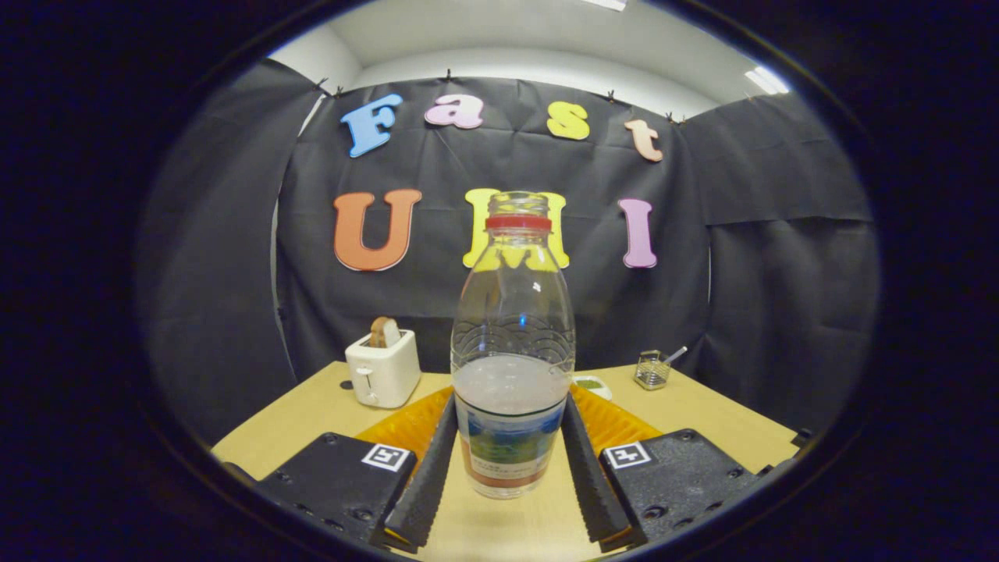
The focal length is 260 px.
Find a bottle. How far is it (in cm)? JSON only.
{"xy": [515, 325], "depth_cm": 9.8}
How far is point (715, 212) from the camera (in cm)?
84.7
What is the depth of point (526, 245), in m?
0.106
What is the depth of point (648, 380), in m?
0.590
